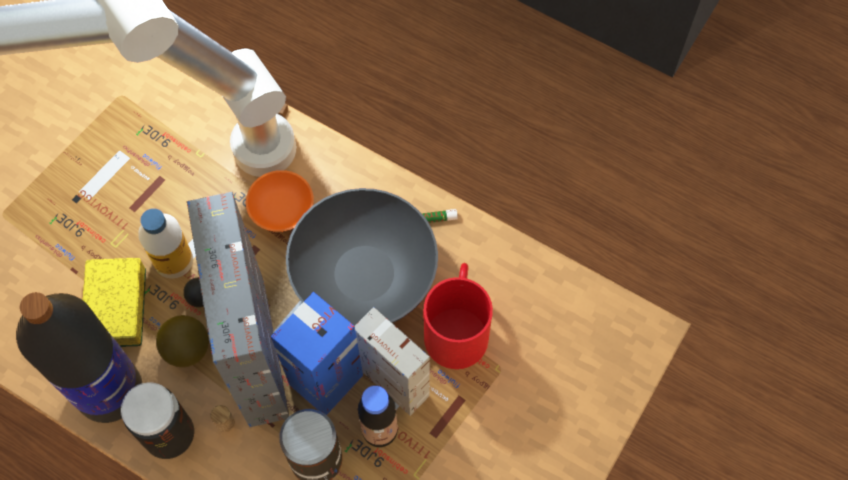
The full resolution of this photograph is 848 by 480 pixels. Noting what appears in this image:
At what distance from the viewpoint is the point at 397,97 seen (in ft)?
8.74

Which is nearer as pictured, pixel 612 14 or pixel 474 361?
pixel 474 361

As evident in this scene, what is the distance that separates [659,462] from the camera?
2.33 m

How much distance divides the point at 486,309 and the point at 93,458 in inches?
46.68

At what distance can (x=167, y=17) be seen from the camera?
48.15 inches

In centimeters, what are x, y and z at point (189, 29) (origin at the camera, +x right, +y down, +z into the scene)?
(-26.2, -23.5, 131.0)

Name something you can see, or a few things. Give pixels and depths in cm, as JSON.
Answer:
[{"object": "box", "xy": [393, 361], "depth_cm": 135.2}, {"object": "battery", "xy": [441, 216], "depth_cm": 159.1}]

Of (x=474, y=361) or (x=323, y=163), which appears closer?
(x=474, y=361)

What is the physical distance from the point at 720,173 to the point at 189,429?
1525mm

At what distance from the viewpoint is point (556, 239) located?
2523mm

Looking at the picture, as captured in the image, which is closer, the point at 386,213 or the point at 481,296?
the point at 481,296

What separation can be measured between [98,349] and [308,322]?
23.6 cm

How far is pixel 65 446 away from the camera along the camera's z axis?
2346 millimetres

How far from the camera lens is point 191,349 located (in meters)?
1.47

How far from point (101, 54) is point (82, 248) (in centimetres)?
30.8

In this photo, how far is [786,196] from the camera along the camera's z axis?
2.56 meters

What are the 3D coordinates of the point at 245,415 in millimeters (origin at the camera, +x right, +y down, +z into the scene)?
(-219, 215, 1437)

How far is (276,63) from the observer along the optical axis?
2702mm
